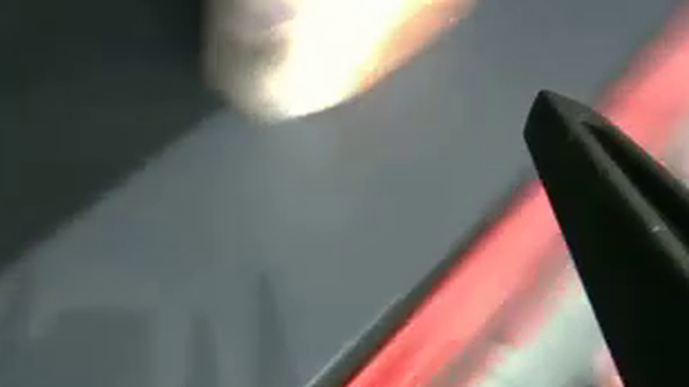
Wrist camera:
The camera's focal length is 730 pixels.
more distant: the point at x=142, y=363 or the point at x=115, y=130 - The point at x=115, y=130.
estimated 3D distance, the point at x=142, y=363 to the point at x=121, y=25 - 0.204 metres.
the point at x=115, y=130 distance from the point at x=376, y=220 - 0.144 metres.
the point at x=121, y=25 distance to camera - 0.417 metres.
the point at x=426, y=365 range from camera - 0.352 metres.
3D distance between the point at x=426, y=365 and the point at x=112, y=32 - 0.248 metres.
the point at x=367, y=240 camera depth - 0.364 metres.
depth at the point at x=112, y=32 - 0.413 metres.
